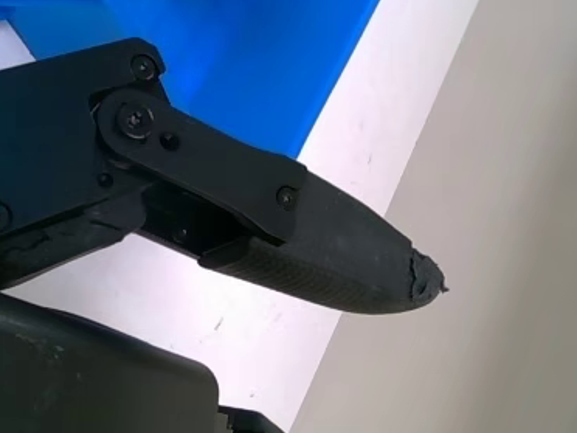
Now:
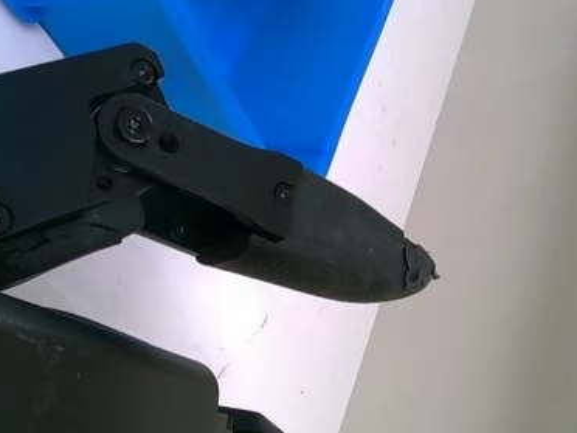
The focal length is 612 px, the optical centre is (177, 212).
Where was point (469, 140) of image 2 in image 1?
[447, 161]
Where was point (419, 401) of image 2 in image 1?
[372, 412]
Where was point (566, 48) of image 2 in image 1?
[551, 80]
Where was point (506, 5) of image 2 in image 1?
[497, 31]
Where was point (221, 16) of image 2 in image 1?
[197, 24]
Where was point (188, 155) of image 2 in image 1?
on the gripper
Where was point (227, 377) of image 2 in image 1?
hidden
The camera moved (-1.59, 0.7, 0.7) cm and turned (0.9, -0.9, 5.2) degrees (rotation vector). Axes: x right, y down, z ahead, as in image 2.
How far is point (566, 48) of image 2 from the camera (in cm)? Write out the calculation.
In image 1: (551, 80)
Lens distortion: too large to triangulate
Estimated depth ≈ 72.2 cm
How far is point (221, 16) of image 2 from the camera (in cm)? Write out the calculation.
In image 1: (197, 24)
Lens distortion: small
Corrected for the turn = (197, 24) rotated by (-0.9, 0.9, -5.2) degrees = (190, 33)
Shift in x = 190 - 221 = -31 px
Pixels from centre = 190 - 177 = 13 px
Depth = (focal length * move right - pixels from centre * move ahead) / shift = (612 * (-1.59) - 13 * 0.7) / (-31) = (-973.08 - 9.1) / (-31) = -982.18 / (-31) = 31.7 cm
